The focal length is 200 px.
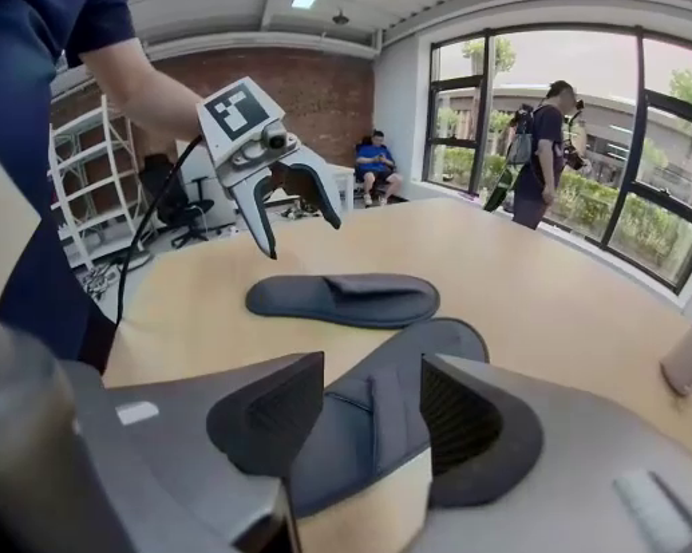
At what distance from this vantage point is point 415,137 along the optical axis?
92.47 inches

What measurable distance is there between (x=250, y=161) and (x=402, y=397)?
0.27 m

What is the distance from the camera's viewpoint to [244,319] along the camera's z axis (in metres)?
0.26

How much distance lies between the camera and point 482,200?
6.053 ft

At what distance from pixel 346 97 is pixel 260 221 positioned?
3.69 metres

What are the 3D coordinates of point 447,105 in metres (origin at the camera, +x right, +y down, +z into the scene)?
(1.317, -2.324, 1.918)

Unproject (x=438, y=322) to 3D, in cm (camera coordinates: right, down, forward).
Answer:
(10.5, 5.5, 21.4)

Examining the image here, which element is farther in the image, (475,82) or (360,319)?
(475,82)

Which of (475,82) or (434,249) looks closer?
(434,249)

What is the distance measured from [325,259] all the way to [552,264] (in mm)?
498

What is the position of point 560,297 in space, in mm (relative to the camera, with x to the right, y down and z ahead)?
(365, 49, 232)

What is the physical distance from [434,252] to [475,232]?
19.0 cm

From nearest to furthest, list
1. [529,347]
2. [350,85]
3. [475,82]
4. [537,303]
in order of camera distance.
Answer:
[529,347], [537,303], [475,82], [350,85]

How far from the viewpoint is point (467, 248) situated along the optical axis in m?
0.39

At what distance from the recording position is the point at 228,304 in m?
0.28

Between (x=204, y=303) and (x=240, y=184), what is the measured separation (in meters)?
0.20

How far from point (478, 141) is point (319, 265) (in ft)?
8.67

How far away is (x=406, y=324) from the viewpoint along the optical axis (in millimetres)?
234

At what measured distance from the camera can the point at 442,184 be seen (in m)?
2.56

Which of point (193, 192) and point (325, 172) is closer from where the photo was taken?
point (325, 172)

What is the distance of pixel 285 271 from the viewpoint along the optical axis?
34.8 cm

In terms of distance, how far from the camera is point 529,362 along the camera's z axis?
16.8 centimetres

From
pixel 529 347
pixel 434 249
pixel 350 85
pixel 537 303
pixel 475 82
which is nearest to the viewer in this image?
pixel 529 347
